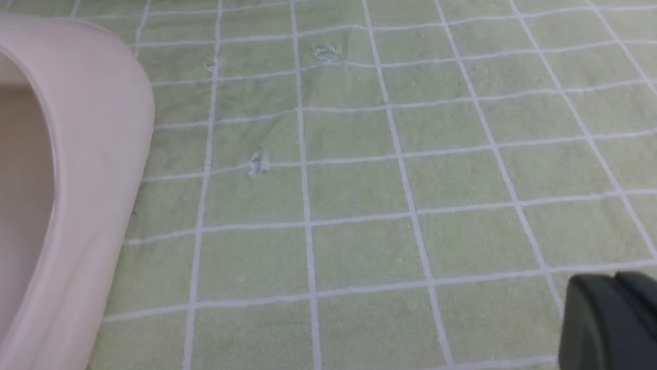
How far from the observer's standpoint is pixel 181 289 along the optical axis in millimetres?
269

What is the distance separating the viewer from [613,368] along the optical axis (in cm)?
8.6

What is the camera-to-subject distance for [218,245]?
0.936ft

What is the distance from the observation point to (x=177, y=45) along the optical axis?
40.1 centimetres

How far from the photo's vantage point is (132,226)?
295 millimetres

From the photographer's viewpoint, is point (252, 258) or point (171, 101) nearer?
point (252, 258)

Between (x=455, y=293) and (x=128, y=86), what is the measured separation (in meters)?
0.187

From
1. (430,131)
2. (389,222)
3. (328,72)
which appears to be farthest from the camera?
(328,72)

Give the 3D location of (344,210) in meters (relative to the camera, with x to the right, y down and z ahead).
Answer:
(0.008, 0.012, 0.296)

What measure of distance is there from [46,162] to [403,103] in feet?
0.594

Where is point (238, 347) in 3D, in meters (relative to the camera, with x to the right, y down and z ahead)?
(-0.034, 0.062, 0.248)

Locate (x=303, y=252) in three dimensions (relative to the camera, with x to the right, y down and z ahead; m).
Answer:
(-0.011, 0.029, 0.280)

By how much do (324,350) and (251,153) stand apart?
11.9 cm

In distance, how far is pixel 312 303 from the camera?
26.1 cm

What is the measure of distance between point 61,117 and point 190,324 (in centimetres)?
9.7

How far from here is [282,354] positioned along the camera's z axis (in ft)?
0.806

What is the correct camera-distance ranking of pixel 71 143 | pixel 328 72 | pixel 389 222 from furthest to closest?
pixel 328 72
pixel 389 222
pixel 71 143

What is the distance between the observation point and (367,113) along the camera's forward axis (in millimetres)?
346

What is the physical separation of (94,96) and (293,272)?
11.8 cm

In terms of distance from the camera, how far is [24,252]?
26.5 cm

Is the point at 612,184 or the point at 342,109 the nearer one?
the point at 612,184

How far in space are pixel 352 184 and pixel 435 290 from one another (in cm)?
7.0
